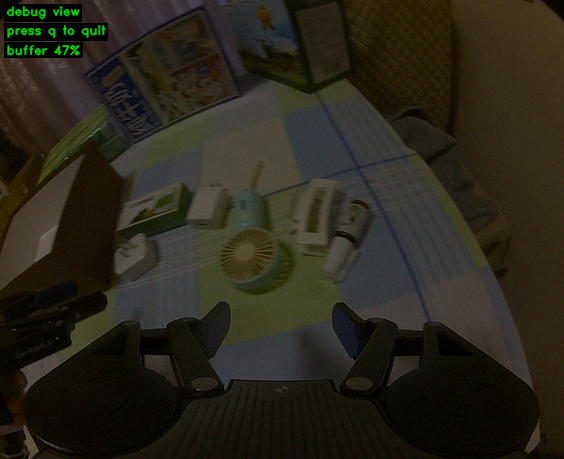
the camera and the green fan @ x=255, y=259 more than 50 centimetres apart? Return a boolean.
False
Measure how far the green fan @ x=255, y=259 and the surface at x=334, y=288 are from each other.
8.3 centimetres
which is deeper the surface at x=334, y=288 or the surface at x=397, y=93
The surface at x=397, y=93
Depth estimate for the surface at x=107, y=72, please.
35.5 centimetres
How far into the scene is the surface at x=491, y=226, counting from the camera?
53.7 centimetres
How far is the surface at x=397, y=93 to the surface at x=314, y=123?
42.5 centimetres
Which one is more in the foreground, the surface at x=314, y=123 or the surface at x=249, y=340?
The surface at x=249, y=340
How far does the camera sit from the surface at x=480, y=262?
22.0 centimetres
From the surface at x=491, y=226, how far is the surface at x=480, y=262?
47.5 centimetres
